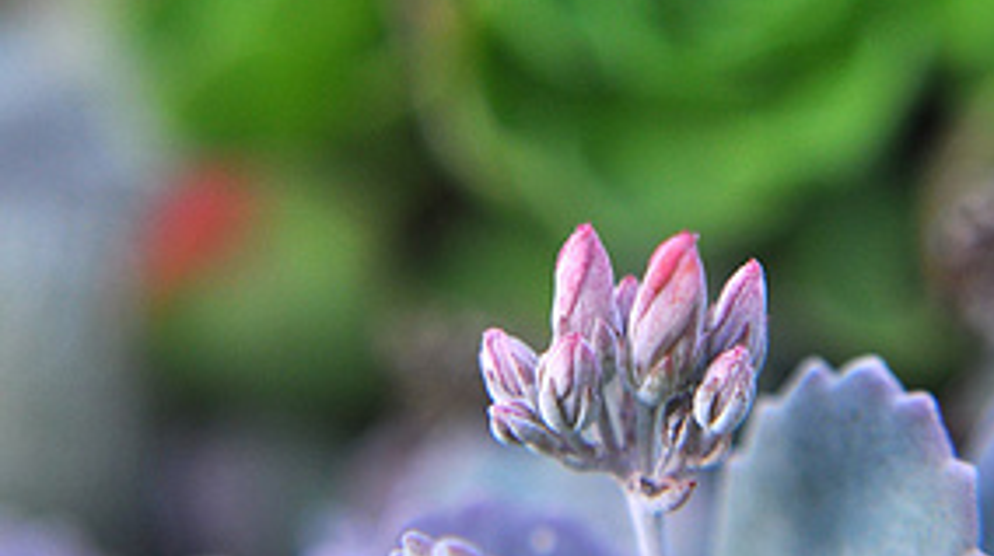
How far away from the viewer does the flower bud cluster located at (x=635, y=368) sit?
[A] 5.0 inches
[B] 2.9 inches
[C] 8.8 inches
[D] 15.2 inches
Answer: [C] 8.8 inches
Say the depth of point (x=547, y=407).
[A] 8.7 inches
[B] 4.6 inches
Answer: [A] 8.7 inches
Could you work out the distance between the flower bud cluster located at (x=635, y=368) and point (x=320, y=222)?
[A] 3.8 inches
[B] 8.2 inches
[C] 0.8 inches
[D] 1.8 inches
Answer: [B] 8.2 inches
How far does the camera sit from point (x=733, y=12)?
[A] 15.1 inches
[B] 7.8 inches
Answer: [A] 15.1 inches
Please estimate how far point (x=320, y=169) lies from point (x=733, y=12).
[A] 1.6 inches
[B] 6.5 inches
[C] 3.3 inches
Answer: [C] 3.3 inches
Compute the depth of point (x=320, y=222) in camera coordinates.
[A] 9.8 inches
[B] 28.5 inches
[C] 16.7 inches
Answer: [C] 16.7 inches
